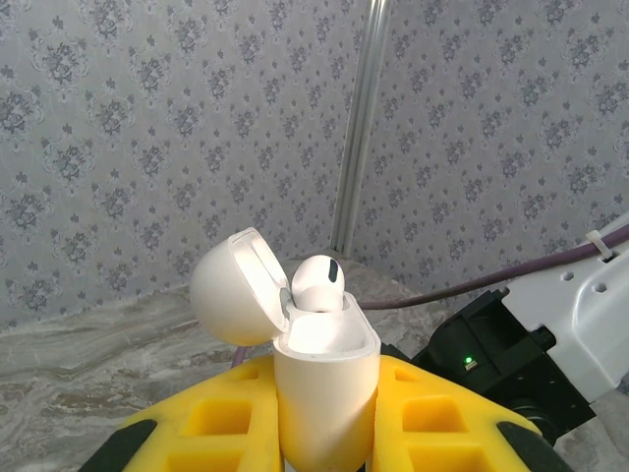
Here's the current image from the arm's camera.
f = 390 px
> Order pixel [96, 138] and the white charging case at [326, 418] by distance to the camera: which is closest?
the white charging case at [326, 418]
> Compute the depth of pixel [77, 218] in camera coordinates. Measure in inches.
22.5in
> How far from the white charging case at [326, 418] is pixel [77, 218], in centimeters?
62.2cm
